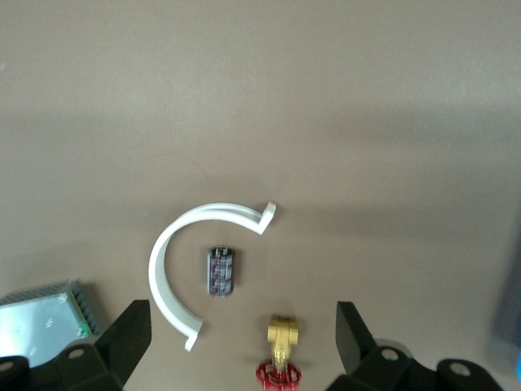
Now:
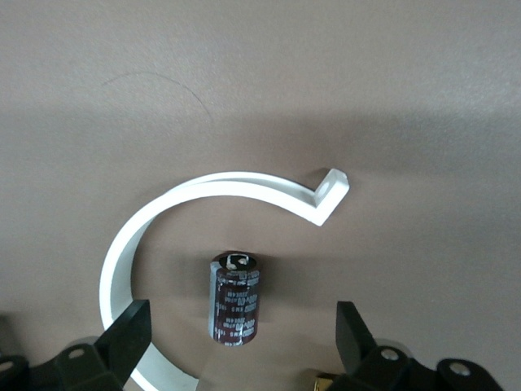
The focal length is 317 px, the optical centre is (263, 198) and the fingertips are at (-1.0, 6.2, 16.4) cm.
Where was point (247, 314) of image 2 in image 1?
[226, 280]
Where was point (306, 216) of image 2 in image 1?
[254, 229]
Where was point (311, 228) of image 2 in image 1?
[258, 235]
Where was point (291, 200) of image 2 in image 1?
[246, 221]
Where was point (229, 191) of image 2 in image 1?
[214, 216]
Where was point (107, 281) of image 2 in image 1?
[152, 265]
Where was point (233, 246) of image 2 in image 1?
[220, 242]
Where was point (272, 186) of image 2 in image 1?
[238, 212]
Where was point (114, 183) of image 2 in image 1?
[154, 212]
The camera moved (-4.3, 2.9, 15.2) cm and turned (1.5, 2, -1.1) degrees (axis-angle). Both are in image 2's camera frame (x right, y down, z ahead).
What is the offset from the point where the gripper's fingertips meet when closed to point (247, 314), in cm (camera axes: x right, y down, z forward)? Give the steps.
Match in image 1: (226, 280)
Lens distortion: small
Corrected for the turn = (226, 280) rotated by (-1.5, -2, 1.1) degrees = (213, 288)
Disparity in x = 213 − 247 = -34 px
Pixels from centre = 213 − 263 = -50 px
Depth = (focal length × move right − pixels from centre × move ahead) / disparity = (317 × (-4.3) − (-50) × 15.2) / (-34) = (-1363.1 − (-760)) / (-34) = -603.1 / (-34) = 17.7 cm
Right of the camera = (x − centre x) × depth / focal length = (247 − 263) × 17.7 / 317 = -0.9 cm
Down from the camera = (y − centre y) × depth / focal length = (314 − 198) × 17.7 / 317 = 6.5 cm
From the fingertips = (right, down, depth) − fingertips = (-0.9, 6.5, 17.7) − (-1.0, 6.2, 16.4) = (0.1, 0.3, 1.3) cm
Between the fingers? maybe
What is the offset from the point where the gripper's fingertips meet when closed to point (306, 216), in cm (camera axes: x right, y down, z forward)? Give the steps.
Match in image 1: (254, 229)
Lens distortion: small
Corrected for the turn = (254, 229) rotated by (-1.5, -2, 1.1) degrees = (242, 237)
Disparity in x = 242 − 306 = -64 px
Pixels from centre = 242 − 263 = -21 px
Depth = (focal length × move right − pixels from centre × move ahead) / disparity = (317 × (-4.3) − (-21) × 15.2) / (-64) = (-1363.1 − (-319.2)) / (-64) = -1043.9 / (-64) = 16.3 cm
Right of the camera = (x − centre x) × depth / focal length = (306 − 263) × 16.3 / 317 = 2.2 cm
Down from the camera = (y − centre y) × depth / focal length = (216 − 198) × 16.3 / 317 = 0.9 cm
From the fingertips = (right, down, depth) − fingertips = (2.2, 0.9, 16.3) − (-1.0, 6.2, 16.4) = (3.2, -5.3, -0.1) cm
Between the fingers? no
